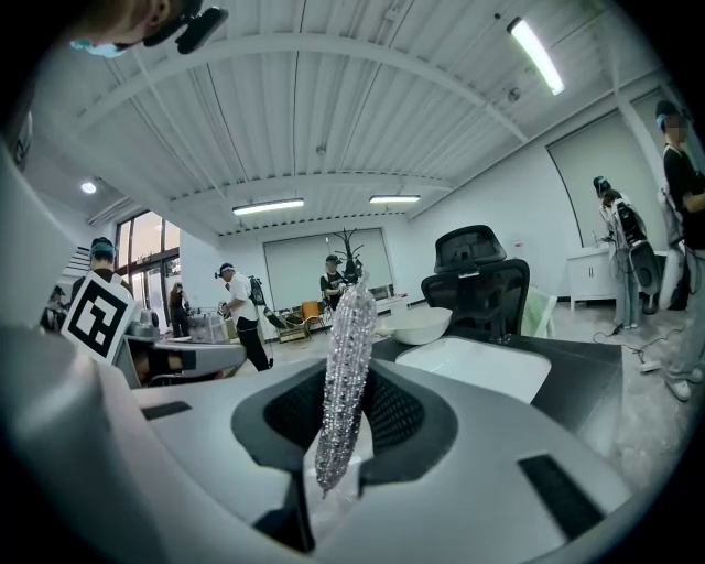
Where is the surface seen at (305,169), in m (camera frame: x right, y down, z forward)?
(-0.713, -1.694, 2.259)

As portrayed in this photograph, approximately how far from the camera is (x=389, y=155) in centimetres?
228.9

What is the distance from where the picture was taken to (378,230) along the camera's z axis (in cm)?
477.1

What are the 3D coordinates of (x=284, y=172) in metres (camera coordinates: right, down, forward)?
(-1.035, -1.640, 2.217)

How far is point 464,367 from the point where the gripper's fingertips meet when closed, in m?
0.51

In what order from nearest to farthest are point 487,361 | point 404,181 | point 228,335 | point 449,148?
point 487,361, point 449,148, point 404,181, point 228,335

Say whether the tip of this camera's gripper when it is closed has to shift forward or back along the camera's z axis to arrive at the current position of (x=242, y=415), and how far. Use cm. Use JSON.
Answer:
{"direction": "back", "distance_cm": 6.6}

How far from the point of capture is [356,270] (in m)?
1.94

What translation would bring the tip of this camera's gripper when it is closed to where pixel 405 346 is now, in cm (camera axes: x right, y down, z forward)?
(23.3, 23.2, 54.0)

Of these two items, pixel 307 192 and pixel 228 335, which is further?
pixel 228 335

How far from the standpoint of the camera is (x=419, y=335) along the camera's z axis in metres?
0.59

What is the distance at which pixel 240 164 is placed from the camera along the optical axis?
5.804ft

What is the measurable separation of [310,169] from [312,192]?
0.68 m

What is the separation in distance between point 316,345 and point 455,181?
185.92 inches

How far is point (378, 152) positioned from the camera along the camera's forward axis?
7.159ft

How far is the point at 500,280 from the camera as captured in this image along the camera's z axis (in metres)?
0.58

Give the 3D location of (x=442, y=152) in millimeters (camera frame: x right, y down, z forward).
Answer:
(1562, -2171, 2254)

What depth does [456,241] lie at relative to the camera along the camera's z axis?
702mm

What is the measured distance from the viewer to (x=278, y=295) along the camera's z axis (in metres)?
4.03

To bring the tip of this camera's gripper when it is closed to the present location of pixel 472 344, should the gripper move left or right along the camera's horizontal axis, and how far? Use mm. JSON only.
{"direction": "right", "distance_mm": 443}

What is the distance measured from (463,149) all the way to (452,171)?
72.1 centimetres

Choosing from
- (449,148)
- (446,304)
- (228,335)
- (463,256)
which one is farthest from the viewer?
(228,335)

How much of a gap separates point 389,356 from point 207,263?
4.61 m

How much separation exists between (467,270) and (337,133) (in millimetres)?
2198

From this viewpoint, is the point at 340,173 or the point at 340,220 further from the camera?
the point at 340,220

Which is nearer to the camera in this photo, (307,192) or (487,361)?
(487,361)

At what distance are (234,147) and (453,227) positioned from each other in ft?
14.97
